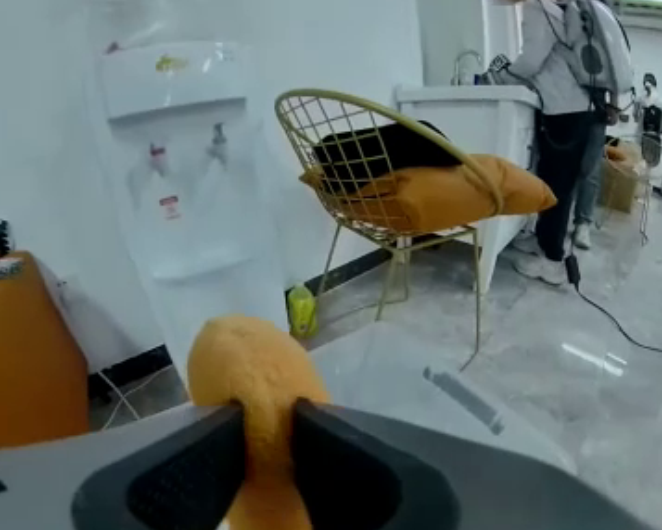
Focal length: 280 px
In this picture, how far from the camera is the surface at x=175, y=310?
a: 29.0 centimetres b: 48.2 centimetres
b
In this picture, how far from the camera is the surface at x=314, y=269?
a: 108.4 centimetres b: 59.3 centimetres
a
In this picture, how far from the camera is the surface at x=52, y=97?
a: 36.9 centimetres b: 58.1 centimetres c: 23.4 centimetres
a
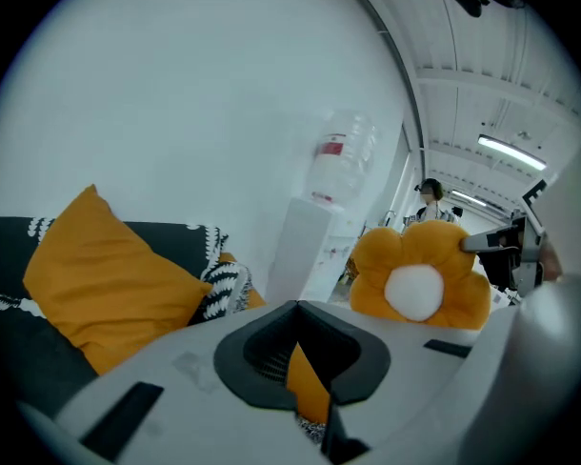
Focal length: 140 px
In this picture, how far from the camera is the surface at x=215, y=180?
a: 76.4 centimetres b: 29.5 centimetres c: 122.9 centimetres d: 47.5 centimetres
d
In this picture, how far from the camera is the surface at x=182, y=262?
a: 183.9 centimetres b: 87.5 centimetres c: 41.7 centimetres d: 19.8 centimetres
c
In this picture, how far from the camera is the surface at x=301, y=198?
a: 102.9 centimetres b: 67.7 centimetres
b
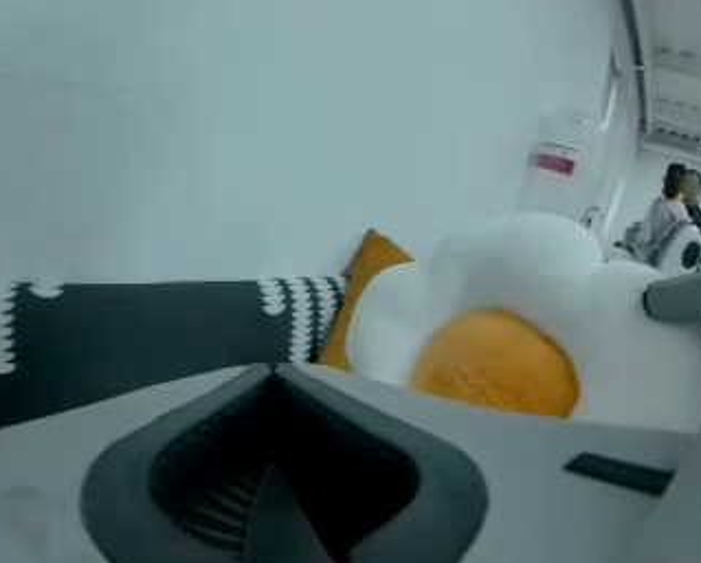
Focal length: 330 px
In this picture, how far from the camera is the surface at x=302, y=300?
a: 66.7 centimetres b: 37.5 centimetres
a
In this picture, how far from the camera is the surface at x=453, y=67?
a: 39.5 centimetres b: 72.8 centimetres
b
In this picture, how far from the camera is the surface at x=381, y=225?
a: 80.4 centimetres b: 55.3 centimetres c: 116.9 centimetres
a
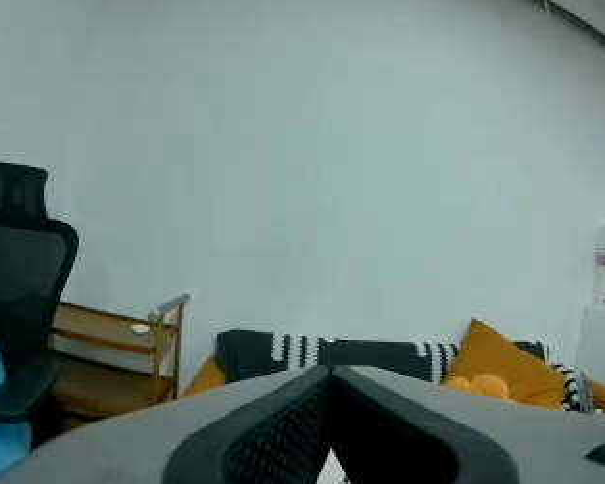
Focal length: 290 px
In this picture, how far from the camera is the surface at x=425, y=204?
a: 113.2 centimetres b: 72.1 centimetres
a
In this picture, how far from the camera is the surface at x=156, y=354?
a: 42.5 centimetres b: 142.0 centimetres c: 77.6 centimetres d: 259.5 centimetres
c
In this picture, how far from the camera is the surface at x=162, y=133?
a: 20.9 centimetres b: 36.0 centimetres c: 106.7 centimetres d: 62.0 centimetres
c
